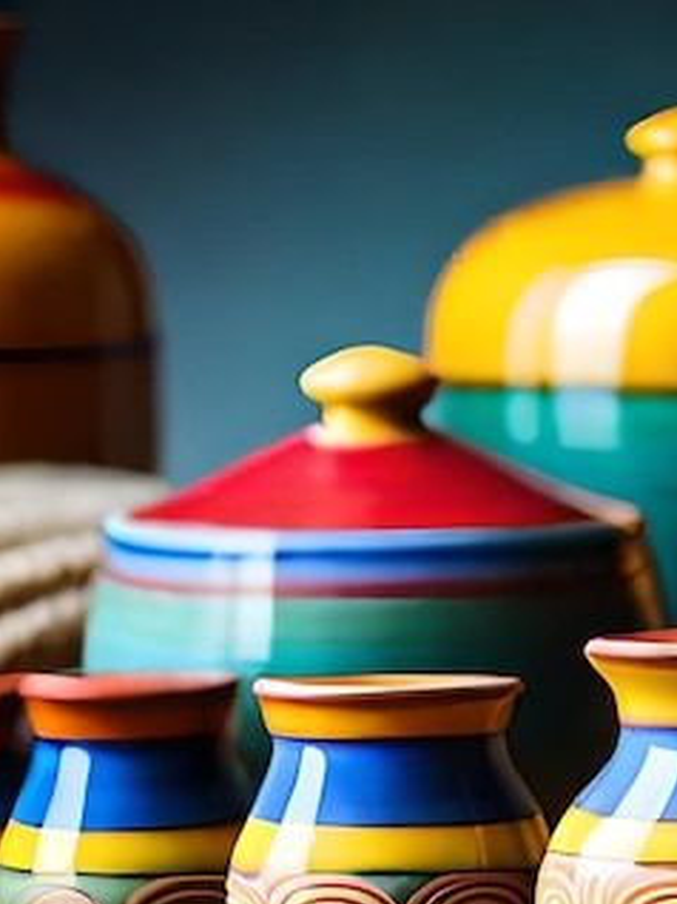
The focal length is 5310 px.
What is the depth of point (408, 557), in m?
1.52
